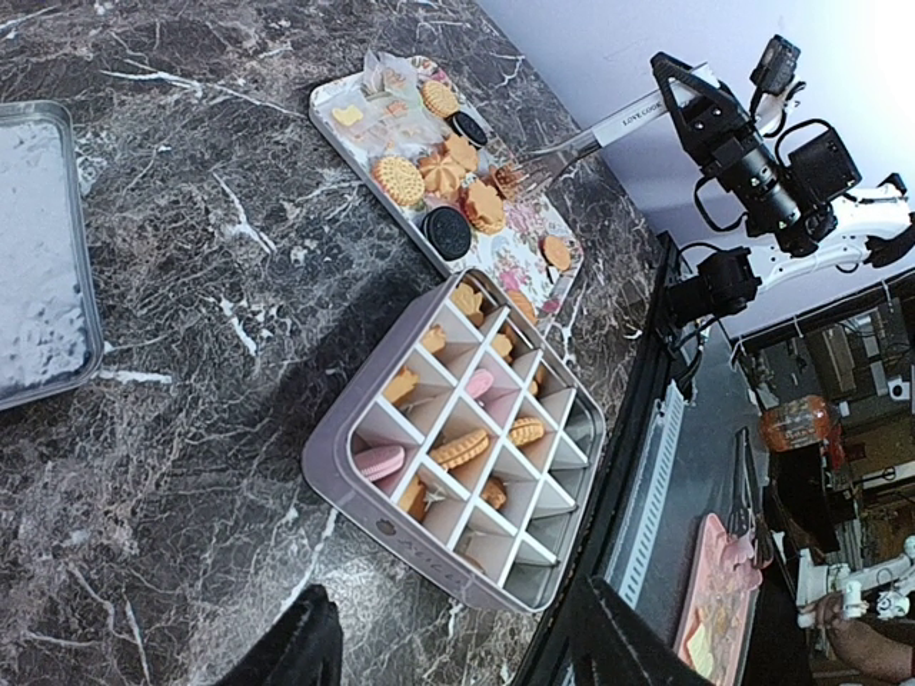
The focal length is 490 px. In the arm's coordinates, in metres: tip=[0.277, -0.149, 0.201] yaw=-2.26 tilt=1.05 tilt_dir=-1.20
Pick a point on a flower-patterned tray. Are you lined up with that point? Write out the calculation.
Flower-patterned tray: pixel (509, 257)
Spot straight below the gripper: (224, 568)
Gap right in the image ~ 0.227 m
Gap up in the image ~ 0.286 m
Image right, in the arm's axes = (cos(yaw), sin(yaw)) = (cos(-2.26), sin(-2.26)) = (-0.636, -0.772)
Image up, in the arm's axes = (-sin(yaw), cos(yaw)) = (0.772, -0.636)
Move = gap right * image right + gap up * image up = 0.227 * (-0.636, -0.772) + 0.286 * (0.772, -0.636) = (0.076, -0.357) m
Goal = tip + move = (0.277, -0.149) + (0.076, -0.357) = (0.353, -0.506) m
Distance to move = sqrt(0.076**2 + (-0.357)**2) = 0.365 m
Lined up (within 0.02 m)? 0.365 >= 0.02, so no
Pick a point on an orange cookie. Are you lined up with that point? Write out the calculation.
Orange cookie: pixel (483, 207)
Spot straight below the gripper: (224, 568)
Gap right in the image ~ 0.170 m
Gap up in the image ~ 0.300 m
Image right, in the arm's axes = (cos(yaw), sin(yaw)) = (cos(-2.26), sin(-2.26)) = (-0.636, -0.772)
Image up, in the arm's axes = (-sin(yaw), cos(yaw)) = (0.772, -0.636)
Move = gap right * image right + gap up * image up = 0.170 * (-0.636, -0.772) + 0.300 * (0.772, -0.636) = (0.123, -0.322) m
Goal = tip + move = (0.277, -0.149) + (0.123, -0.322) = (0.400, -0.471) m
Distance to move = sqrt(0.123**2 + (-0.322)**2) = 0.345 m
Lined up (within 0.02 m)? 0.345 >= 0.02, so no
